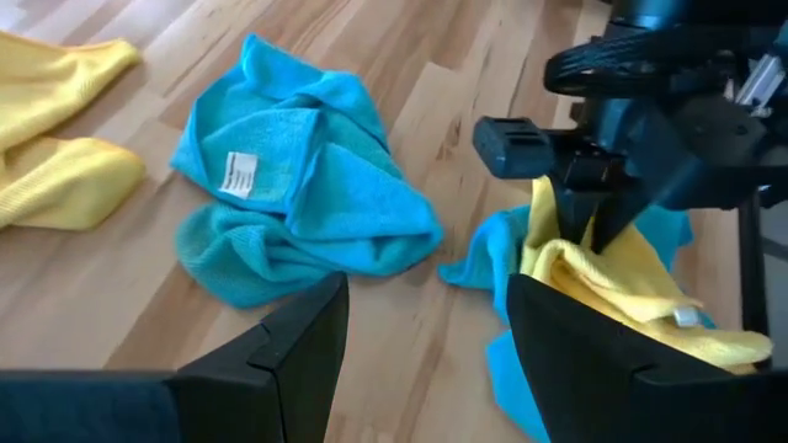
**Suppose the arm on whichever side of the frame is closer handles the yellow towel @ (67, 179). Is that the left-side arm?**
Yes.

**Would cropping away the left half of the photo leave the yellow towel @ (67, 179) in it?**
No.

